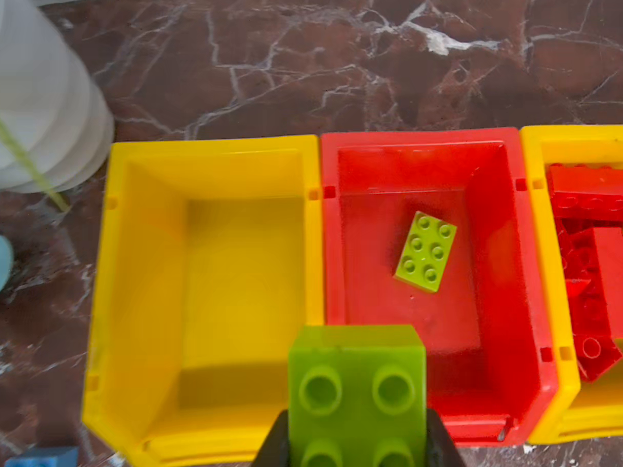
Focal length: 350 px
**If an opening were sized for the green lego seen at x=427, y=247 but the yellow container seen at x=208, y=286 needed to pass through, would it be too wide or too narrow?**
Too narrow

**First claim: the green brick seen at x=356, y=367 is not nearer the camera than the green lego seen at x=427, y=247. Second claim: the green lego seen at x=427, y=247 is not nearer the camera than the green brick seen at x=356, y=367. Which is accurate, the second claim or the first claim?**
The second claim

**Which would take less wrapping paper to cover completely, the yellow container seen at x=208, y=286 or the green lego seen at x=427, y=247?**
The green lego

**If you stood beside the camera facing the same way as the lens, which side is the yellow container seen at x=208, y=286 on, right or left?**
Left

